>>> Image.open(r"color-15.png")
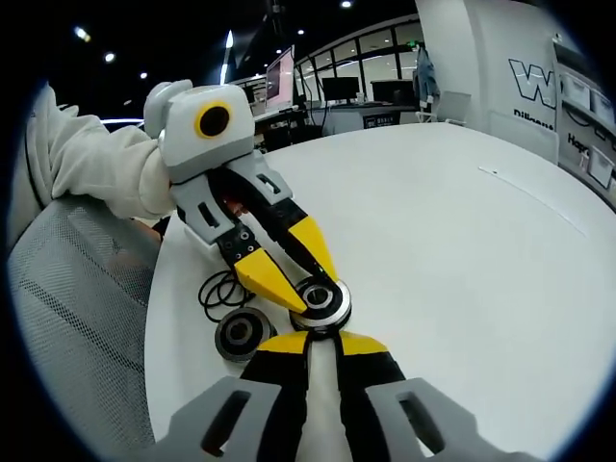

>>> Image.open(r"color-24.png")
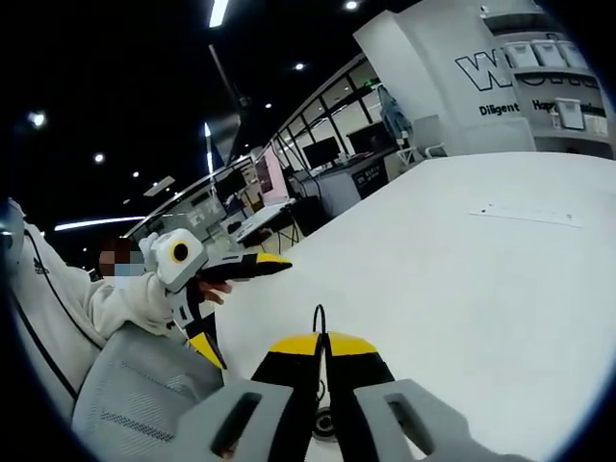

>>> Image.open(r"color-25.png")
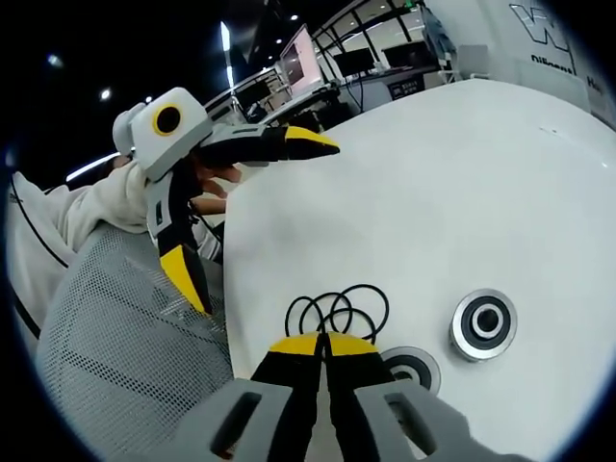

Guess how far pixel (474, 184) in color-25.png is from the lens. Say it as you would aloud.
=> sixteen centimetres
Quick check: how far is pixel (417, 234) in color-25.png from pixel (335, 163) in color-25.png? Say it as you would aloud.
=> twenty-one centimetres
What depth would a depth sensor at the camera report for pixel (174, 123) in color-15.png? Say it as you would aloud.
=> eight centimetres
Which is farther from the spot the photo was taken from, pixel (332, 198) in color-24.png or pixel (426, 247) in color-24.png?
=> pixel (332, 198) in color-24.png
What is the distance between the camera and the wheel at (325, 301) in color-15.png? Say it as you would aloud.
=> twelve centimetres
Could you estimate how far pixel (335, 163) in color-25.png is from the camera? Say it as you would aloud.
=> thirty-three centimetres
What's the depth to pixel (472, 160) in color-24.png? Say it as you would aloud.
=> sixty-three centimetres
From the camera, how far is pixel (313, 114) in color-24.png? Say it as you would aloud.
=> four hundred thirteen centimetres
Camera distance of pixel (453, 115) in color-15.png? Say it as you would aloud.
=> one hundred fifty centimetres
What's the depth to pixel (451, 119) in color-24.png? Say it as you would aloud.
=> one hundred fifty-six centimetres
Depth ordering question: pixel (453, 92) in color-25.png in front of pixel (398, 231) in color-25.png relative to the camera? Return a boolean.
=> false
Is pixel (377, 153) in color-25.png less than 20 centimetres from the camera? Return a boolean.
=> false
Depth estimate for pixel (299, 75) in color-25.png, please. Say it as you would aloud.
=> fifty-nine centimetres
